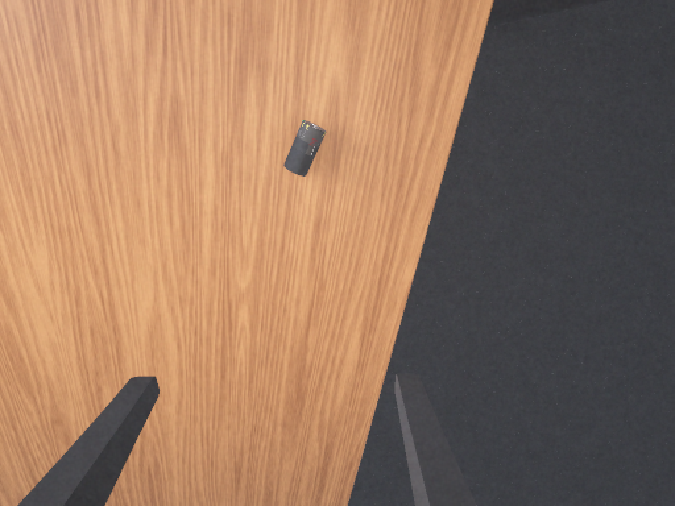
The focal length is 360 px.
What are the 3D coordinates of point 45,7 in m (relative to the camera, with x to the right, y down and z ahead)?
(-0.259, -0.218, 0.322)

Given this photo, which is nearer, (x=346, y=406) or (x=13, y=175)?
(x=13, y=175)

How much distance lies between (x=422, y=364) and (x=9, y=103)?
4.556ft

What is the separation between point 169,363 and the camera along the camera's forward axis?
0.518 metres

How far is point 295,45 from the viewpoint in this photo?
0.343 metres

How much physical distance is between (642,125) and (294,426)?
1.223 metres

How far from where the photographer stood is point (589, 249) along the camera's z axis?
3.999 ft

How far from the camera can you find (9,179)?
0.391 metres

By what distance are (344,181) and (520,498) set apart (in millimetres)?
2225

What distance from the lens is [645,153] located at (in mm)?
1074

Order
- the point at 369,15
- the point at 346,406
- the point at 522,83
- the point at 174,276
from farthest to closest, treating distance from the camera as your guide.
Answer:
the point at 522,83, the point at 346,406, the point at 174,276, the point at 369,15

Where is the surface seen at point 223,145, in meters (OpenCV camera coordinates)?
(-0.120, -0.113, 0.382)

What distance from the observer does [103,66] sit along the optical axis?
13.59 inches

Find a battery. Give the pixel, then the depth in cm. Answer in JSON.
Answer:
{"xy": [305, 148], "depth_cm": 36.1}

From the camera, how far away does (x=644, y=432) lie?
167.9cm

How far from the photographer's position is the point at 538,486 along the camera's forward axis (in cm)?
185.0

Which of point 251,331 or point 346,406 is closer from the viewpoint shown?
point 251,331

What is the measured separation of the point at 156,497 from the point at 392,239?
0.650 m
